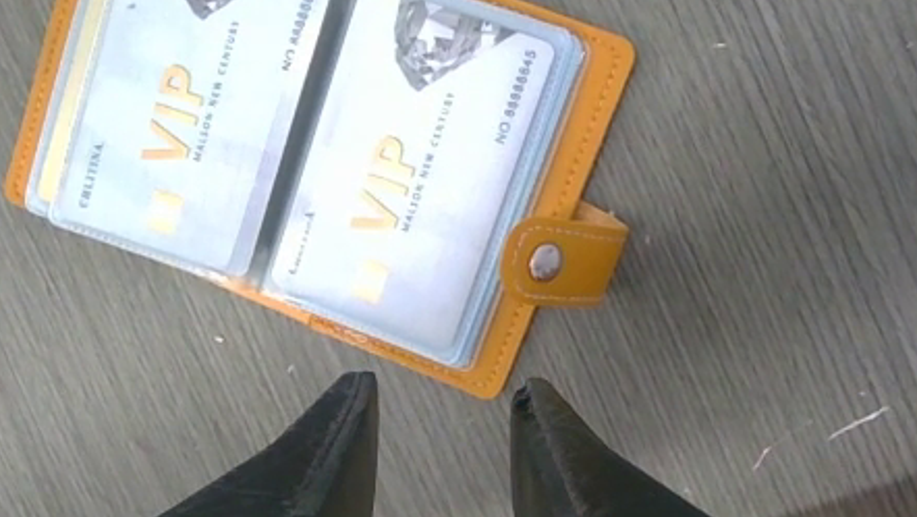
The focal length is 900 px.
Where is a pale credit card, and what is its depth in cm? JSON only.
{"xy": [438, 69], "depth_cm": 23.2}
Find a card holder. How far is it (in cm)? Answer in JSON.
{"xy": [316, 119], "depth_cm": 23.9}
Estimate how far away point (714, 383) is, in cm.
24.2
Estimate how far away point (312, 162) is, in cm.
24.1
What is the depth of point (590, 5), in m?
0.236
